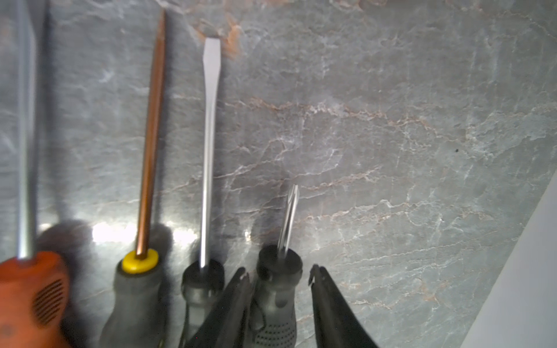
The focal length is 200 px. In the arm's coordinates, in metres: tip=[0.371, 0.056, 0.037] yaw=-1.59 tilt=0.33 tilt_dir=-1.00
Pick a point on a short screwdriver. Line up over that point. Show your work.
Short screwdriver: at (275, 298)
Going straight down, the gripper lands at: (279, 277)
Gap right in the picture ≈ -0.002 m
Gap up in the picture ≈ -0.010 m
Picture right, in the arm's axes = (cos(yaw), sin(yaw)) = (cos(-1.59), sin(-1.59)) = (-0.019, -1.000)
Picture up, in the arm's axes = (-sin(yaw), cos(yaw)) = (1.000, -0.019)
Move = gap right × picture right + gap up × picture up = -0.002 × (-0.019, -1.000) + (-0.010) × (1.000, -0.019) = (-0.010, 0.002) m
Goal = tip + move = (0.371, 0.056) + (-0.010, 0.002) = (0.361, 0.058) m
Length of the move = √((-0.010)² + 0.002²) = 0.010 m
Lined up already (within 0.02 m)? 0.010 < 0.02, so yes
